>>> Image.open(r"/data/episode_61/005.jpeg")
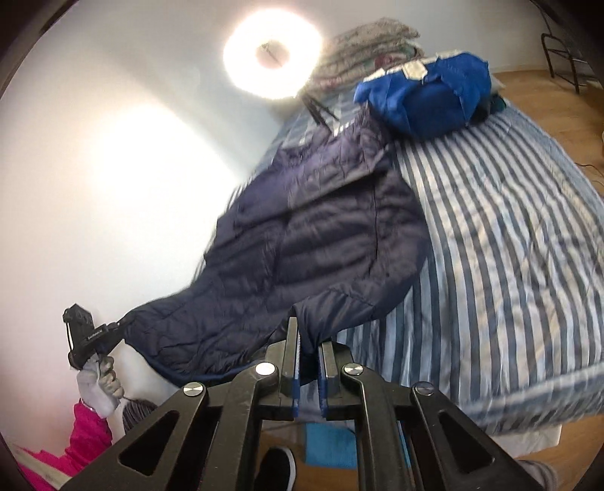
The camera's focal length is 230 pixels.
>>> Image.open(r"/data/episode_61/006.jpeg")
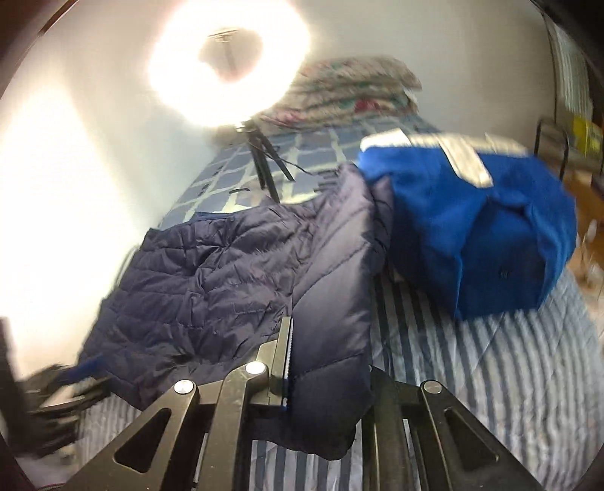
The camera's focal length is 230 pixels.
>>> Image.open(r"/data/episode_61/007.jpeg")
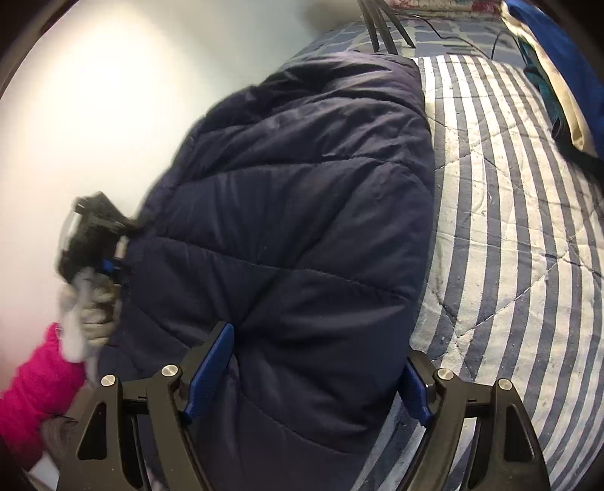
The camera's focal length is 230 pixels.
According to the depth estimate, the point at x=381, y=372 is 8.4 cm from the camera.
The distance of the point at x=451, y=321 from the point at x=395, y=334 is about 4.4 cm.
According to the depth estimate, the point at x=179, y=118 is 42.6 cm from the camera.
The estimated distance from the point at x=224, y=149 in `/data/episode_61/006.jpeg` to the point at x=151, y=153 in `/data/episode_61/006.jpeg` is 44.0 cm.
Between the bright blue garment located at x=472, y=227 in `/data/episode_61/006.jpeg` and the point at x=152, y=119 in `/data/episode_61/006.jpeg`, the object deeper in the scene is the point at x=152, y=119 in `/data/episode_61/006.jpeg`.
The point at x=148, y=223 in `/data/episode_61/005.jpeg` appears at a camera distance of 56.5 cm.
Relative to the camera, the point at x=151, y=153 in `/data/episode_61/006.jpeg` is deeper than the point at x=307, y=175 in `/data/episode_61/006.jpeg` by 9.1 cm.
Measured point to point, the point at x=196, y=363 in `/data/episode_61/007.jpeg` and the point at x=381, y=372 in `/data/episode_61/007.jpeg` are 7.6 cm apart.
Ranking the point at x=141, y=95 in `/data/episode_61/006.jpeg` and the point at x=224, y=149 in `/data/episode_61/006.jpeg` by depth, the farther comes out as the point at x=224, y=149 in `/data/episode_61/006.jpeg`.
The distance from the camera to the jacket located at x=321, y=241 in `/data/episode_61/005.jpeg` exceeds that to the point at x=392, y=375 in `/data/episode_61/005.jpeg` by 14.9 cm.
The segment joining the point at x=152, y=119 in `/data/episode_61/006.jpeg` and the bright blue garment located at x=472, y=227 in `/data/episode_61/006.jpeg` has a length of 88.8 cm.
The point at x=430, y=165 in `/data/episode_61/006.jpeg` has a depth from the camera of 22.0 cm.
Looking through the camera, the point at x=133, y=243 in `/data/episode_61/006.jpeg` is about 51.4 cm away.
